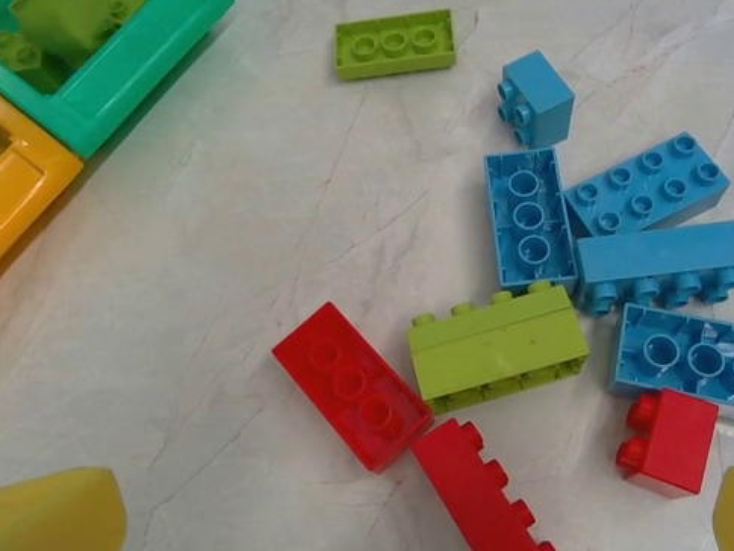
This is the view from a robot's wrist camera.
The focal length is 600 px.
Scanning the photo from top to bottom, which of the red lego at (373,409) or the blue lego at (531,230) would you reach last?
A. the blue lego
B. the red lego
Answer: B
To grab the blue lego at (531,230) from the side while staying clear of the red lego at (373,409), approach from its right or left side, camera's view?
A. right
B. left
Answer: A
Splitting the image down the middle and listing items per half, on which half's list, right or left, does the blue brick at (534,94) not appear?
A. left
B. right
Answer: A
If the blue lego at (531,230) is handed over to where the red lego at (373,409) sits, which way does it travel in the image, left or right?
A. left
B. right
Answer: A
If you stood in front of the camera facing into its lens, which hand would be on the side of the blue brick at (534,94): left or right?
A. left
B. right
Answer: A
